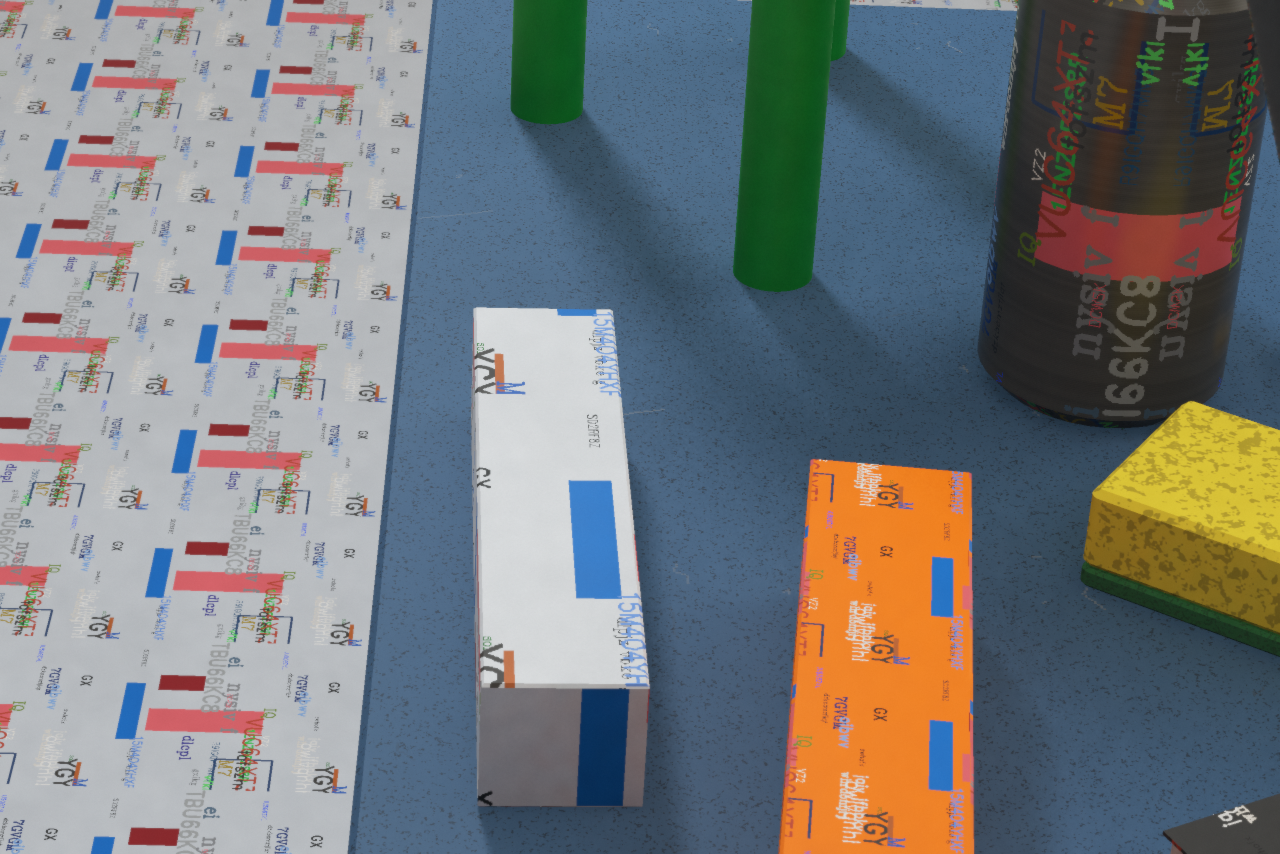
<question>Does the surface at (x=59, y=637) lie farther from the camera than the box @ (x=554, y=565)? True or false?</question>
<answer>true</answer>
<question>Does the surface at (x=187, y=807) lie farther from the camera than the surface at (x=1243, y=268)? True or false?</question>
<answer>true</answer>
<question>Does the surface at (x=1268, y=139) lie farther from the camera than the surface at (x=631, y=591)? True or false?</question>
<answer>true</answer>
<question>distance camera the surface at (x=987, y=542)
Give it in meters. Number only.</question>
<answer>0.870</answer>
